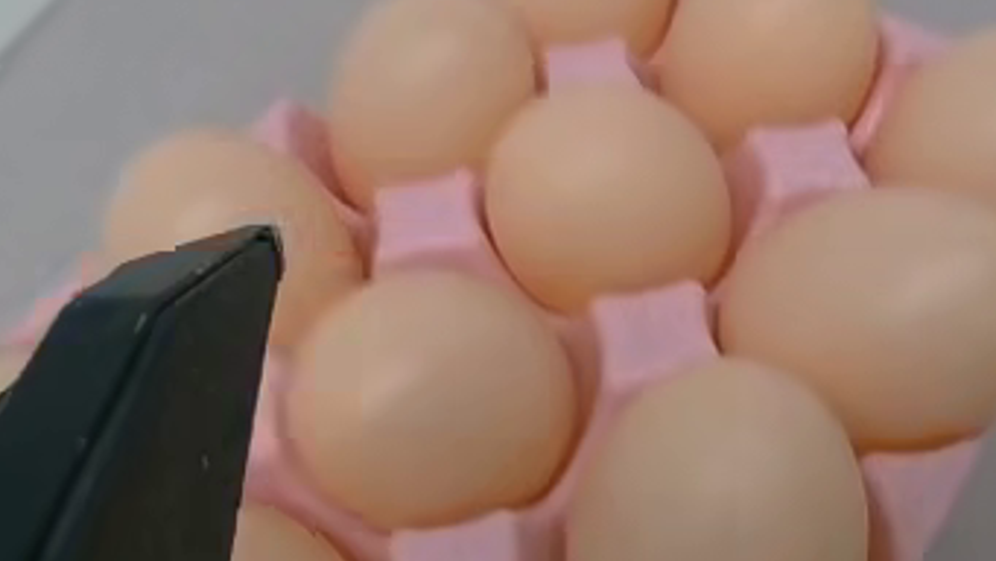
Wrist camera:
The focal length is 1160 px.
the egg at pixel (427, 407) span across - 39mm
